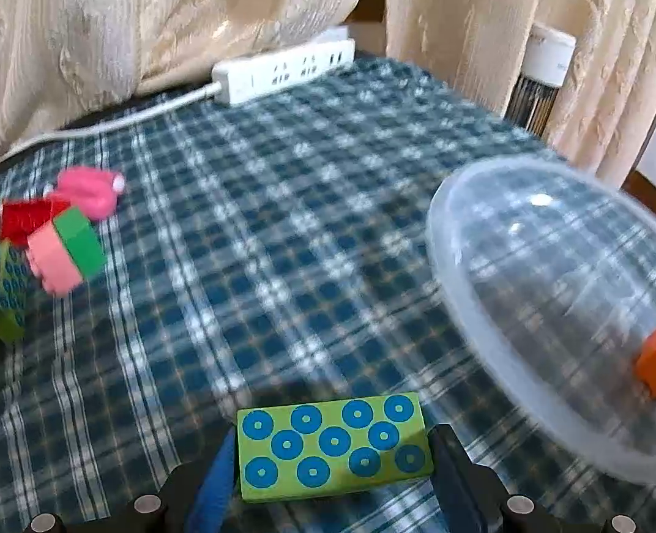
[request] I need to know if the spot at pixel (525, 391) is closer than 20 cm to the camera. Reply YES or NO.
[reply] YES
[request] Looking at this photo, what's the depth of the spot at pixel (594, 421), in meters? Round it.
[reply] It's 0.14 m away.
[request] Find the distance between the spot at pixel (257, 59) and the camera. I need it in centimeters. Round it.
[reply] That's 34 cm.
